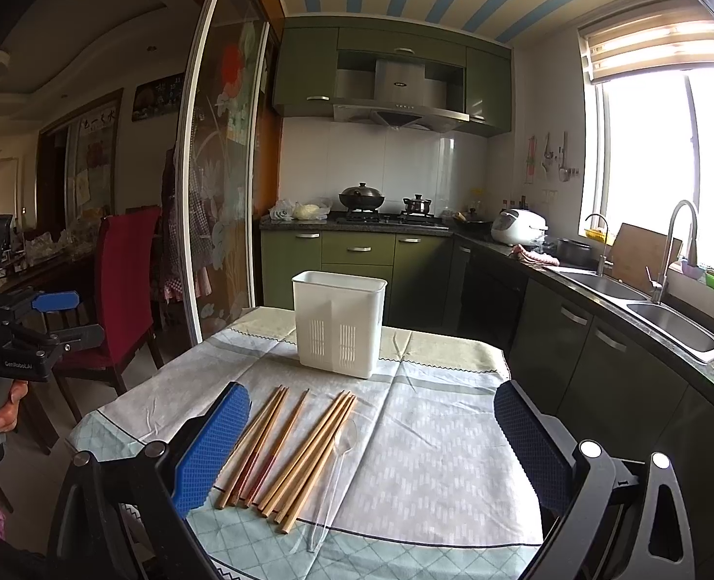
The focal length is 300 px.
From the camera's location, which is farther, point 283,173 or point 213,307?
point 283,173

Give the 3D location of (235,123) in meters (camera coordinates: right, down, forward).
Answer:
(-0.609, -0.835, 1.243)

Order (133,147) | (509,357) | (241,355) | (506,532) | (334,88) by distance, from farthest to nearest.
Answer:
(133,147) → (334,88) → (509,357) → (241,355) → (506,532)

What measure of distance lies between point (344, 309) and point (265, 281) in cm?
163.0

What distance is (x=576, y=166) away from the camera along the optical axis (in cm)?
130.7

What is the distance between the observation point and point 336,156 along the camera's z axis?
7.292 feet

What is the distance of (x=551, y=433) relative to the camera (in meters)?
0.068

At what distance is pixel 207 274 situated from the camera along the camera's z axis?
3.746ft

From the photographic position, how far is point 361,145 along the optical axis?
2205 millimetres

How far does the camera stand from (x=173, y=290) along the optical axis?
4.385ft

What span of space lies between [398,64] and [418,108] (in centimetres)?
45.9

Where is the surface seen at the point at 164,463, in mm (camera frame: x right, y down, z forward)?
(-56, 48, 62)

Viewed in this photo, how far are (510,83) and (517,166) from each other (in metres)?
0.717

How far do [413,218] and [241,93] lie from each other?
4.683ft

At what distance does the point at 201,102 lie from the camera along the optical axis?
0.846 m

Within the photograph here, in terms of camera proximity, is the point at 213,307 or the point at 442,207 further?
the point at 442,207

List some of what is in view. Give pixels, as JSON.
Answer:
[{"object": "clear plastic spoon", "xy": [334, 474]}]

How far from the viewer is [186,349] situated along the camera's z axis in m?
1.782
